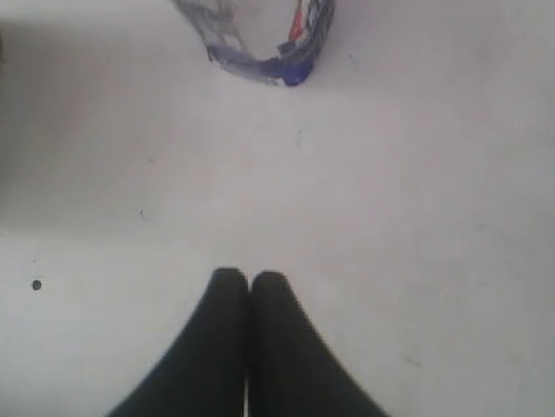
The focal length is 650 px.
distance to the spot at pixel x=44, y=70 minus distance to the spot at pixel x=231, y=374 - 19 centimeters.
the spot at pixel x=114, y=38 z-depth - 28 centimeters.
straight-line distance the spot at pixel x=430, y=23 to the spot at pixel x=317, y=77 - 5 centimeters.
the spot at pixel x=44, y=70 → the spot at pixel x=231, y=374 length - 23 centimeters.
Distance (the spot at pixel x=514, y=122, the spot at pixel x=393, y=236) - 6 centimeters.
